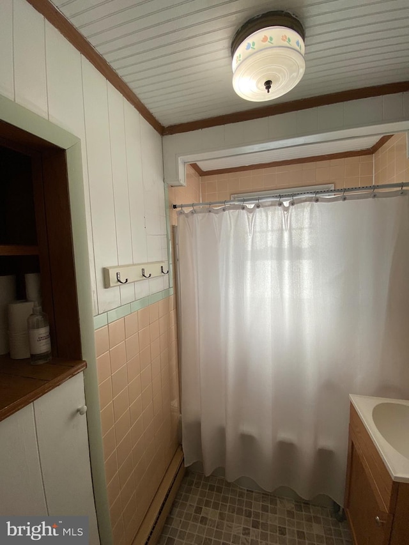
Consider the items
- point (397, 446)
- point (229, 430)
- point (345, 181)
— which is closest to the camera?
point (397, 446)

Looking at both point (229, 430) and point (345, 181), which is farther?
point (345, 181)

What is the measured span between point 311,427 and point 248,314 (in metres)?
0.76

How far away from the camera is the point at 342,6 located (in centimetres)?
72

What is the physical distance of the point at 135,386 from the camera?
1109mm

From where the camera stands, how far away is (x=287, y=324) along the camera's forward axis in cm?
131

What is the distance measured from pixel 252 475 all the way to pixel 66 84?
225 centimetres

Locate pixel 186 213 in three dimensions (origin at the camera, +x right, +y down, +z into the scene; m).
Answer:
(-0.12, -0.39, 1.44)

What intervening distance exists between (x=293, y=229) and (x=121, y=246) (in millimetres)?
941

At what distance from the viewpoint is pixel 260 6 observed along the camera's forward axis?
2.32ft

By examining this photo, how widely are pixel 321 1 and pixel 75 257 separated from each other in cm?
116

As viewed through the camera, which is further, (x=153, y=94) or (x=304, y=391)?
(x=304, y=391)

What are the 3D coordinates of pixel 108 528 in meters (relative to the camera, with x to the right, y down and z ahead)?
(-0.38, 1.00, 0.86)

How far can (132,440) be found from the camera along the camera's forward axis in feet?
3.54

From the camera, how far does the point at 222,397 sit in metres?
1.46

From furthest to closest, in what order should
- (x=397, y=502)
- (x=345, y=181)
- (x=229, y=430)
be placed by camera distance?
(x=345, y=181) → (x=229, y=430) → (x=397, y=502)

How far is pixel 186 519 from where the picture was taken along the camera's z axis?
1291mm

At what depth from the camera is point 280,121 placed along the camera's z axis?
122cm

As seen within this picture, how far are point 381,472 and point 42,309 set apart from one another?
1443 mm

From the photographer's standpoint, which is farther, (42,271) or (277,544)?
(277,544)

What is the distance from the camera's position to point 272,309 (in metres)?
1.32

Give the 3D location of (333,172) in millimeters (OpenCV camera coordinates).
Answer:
(1148, -889, 1946)

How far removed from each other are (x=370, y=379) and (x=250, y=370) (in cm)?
66
